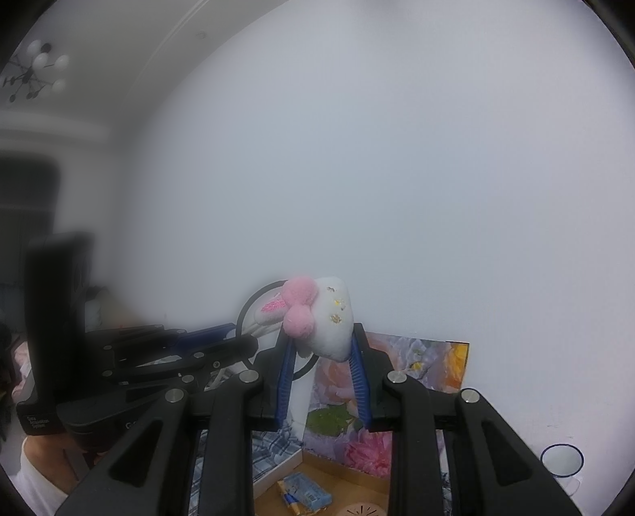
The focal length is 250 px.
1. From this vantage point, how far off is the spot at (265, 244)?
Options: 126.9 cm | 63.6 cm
63.6 cm
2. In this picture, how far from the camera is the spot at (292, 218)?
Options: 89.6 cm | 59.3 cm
59.3 cm
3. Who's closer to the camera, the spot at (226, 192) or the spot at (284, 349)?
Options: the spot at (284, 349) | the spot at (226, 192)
the spot at (284, 349)
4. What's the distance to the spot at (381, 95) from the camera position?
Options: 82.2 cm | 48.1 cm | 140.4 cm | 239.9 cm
48.1 cm
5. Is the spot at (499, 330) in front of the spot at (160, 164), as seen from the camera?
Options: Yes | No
Yes
